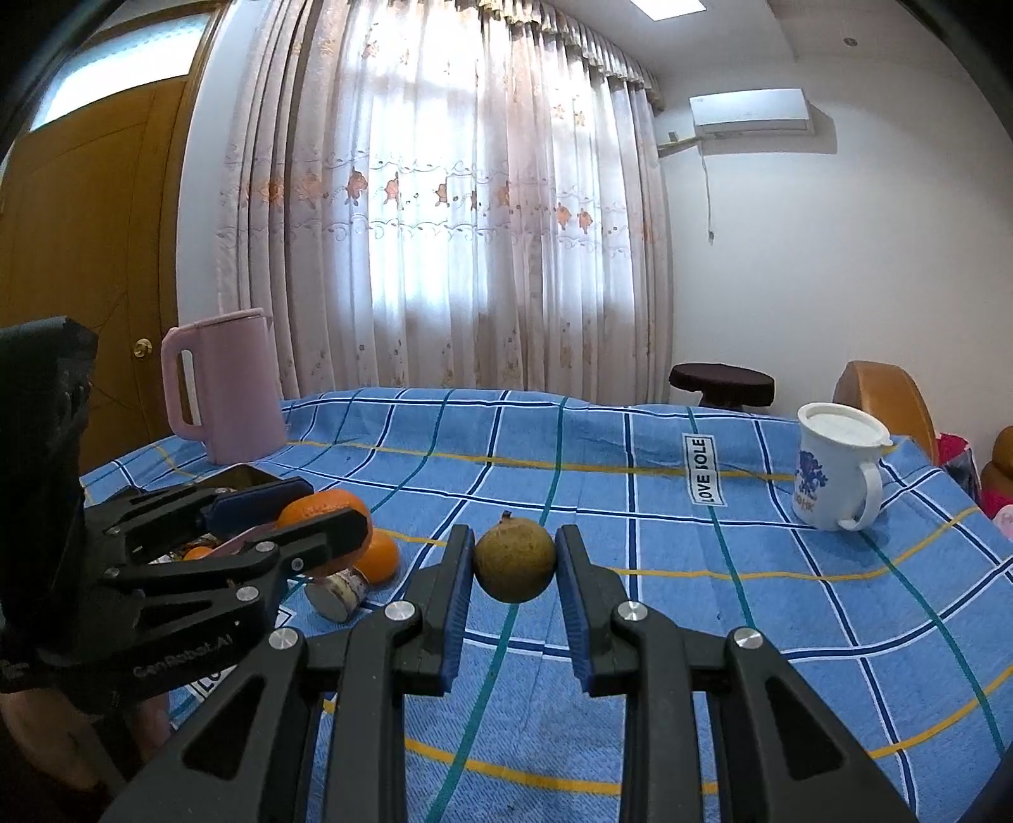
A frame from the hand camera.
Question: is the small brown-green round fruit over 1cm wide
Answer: yep

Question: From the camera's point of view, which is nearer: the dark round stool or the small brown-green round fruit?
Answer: the small brown-green round fruit

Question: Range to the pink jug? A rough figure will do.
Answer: ~46cm

